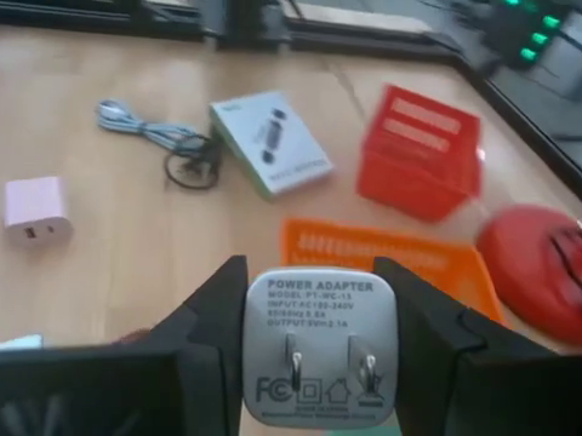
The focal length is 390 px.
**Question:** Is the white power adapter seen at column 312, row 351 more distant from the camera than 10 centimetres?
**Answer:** no

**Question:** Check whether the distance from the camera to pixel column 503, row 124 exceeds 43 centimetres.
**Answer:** yes

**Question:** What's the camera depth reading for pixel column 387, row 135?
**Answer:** 48.7 centimetres

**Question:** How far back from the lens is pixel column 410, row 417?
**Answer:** 7.7 centimetres

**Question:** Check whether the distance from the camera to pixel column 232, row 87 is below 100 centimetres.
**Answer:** yes

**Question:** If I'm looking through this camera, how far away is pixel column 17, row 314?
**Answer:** 25.2 centimetres

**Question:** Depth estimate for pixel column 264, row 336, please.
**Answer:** 7.7 centimetres

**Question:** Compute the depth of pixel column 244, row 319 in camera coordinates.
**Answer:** 7.8 centimetres

